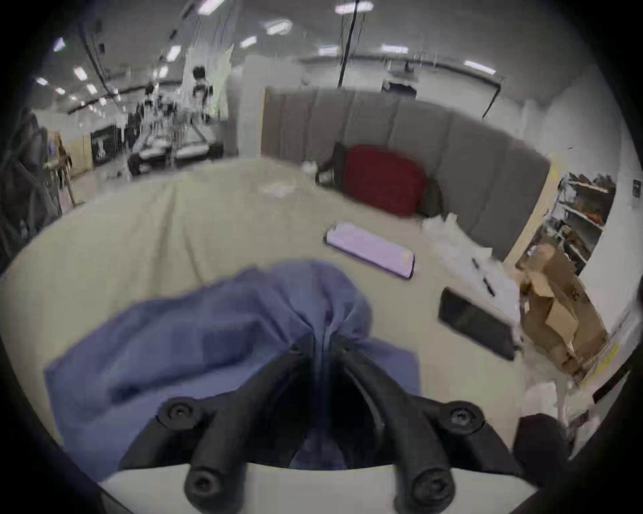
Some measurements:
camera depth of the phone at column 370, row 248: 30 cm.
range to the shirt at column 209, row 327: 13 cm.
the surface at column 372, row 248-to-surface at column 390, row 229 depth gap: 8 cm.
